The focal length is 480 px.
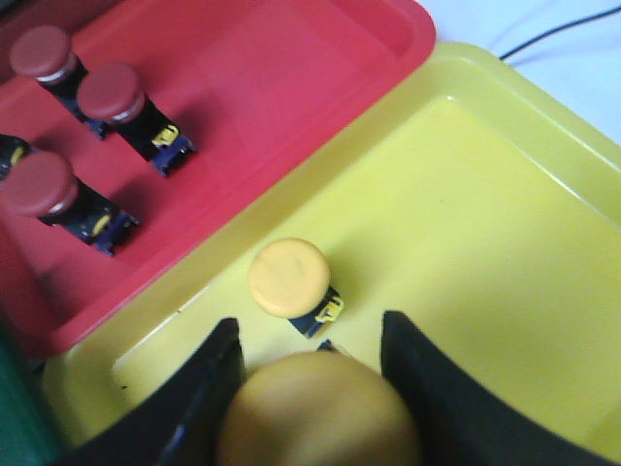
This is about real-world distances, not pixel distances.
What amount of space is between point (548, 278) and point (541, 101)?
0.336ft

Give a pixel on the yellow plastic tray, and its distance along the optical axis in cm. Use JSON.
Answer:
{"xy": [505, 223], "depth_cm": 28.6}

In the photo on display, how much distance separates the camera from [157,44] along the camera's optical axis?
1.232 feet

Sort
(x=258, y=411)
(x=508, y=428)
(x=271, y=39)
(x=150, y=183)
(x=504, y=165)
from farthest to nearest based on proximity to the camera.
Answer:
(x=271, y=39), (x=150, y=183), (x=504, y=165), (x=258, y=411), (x=508, y=428)

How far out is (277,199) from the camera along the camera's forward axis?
11.53 inches

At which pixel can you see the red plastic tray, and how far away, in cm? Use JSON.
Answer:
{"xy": [273, 87], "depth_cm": 34.6}

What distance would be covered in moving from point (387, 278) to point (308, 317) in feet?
0.20

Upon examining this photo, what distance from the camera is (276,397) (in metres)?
0.09

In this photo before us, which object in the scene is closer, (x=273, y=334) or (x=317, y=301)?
(x=317, y=301)

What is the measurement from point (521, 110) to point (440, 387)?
0.826ft

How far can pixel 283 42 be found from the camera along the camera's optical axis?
1.180 ft

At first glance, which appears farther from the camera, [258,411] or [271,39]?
[271,39]

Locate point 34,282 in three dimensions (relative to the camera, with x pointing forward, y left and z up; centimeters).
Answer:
(31.1, 17.6, -3.9)

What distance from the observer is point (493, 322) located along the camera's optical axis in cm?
26.7

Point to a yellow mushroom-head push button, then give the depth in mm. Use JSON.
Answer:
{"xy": [320, 413], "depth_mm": 88}

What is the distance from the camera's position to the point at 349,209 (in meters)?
0.30

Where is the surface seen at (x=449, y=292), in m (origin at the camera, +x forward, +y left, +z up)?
(0.277, -0.082, -0.041)

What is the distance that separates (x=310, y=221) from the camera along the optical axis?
30.4 cm

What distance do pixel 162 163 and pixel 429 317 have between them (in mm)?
193

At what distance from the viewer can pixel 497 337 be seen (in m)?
0.26
